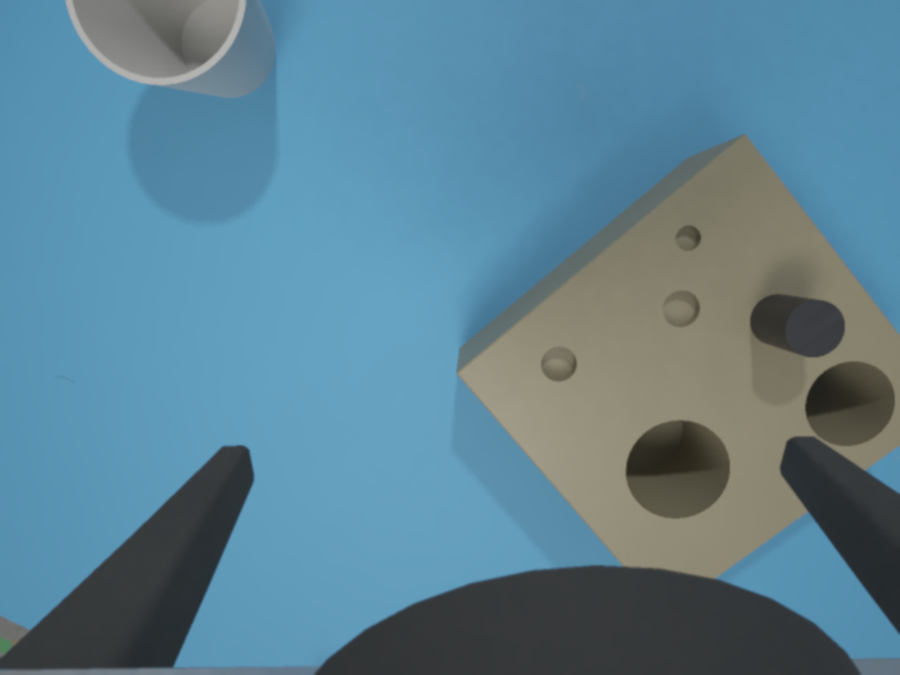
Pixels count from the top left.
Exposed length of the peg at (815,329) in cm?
2.1
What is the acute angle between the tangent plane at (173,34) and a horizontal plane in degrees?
80
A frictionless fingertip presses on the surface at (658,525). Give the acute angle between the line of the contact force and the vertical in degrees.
0
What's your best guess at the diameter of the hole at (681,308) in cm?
1.1
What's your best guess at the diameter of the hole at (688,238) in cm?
0.8
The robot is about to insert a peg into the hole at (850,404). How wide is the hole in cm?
2.7
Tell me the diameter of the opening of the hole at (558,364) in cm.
1.1
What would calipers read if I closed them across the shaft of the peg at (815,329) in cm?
1.6
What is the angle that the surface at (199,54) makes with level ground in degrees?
0
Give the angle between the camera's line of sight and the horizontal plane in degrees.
81
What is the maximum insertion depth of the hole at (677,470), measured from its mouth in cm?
4.3
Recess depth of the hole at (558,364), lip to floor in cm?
0.6
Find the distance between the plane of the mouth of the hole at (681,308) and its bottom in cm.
0.4
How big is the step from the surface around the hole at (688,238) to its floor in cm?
0.4
